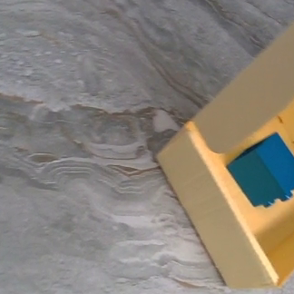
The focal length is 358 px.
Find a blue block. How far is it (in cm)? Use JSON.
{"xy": [265, 170], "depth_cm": 24.5}
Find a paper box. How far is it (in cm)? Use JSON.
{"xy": [224, 226], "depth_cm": 21.2}
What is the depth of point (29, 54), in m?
0.219
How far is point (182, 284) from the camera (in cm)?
22.2
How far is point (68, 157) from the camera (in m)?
0.211
